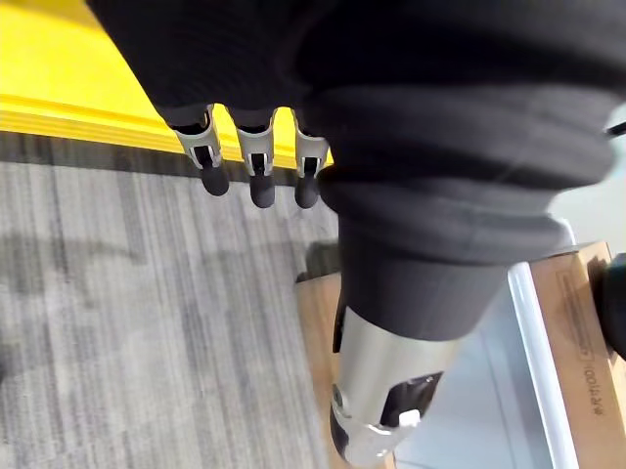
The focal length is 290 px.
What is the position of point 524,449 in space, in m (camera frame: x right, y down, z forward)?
(0.301, 0.299, 0.423)

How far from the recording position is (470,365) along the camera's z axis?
1.577 feet

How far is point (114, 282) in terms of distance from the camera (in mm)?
532

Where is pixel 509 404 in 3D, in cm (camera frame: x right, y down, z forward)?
(28.4, 23.8, 43.6)

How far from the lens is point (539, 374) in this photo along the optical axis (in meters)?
0.40

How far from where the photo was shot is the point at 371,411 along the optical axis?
9.1 cm

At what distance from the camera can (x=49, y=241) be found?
48.5 cm

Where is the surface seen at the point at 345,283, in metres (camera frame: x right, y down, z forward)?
(0.007, 0.010, 0.077)

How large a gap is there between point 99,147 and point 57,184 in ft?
0.34

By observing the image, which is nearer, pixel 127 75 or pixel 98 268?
pixel 127 75

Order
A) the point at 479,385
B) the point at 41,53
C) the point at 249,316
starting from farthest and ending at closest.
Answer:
the point at 249,316 > the point at 479,385 > the point at 41,53

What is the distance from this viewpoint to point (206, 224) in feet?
2.19

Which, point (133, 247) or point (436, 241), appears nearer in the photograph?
point (436, 241)

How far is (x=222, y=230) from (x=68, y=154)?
0.30 meters

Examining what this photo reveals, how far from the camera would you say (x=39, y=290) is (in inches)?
18.23

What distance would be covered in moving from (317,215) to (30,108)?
644 millimetres

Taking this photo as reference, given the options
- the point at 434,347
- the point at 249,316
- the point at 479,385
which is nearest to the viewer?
the point at 434,347

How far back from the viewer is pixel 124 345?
522 mm

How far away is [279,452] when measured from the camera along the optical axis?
65.2 cm

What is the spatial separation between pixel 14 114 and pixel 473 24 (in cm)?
54.1

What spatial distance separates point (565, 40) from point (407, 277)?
0.05 metres

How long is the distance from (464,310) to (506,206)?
0.087ft

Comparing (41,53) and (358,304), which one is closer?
(358,304)
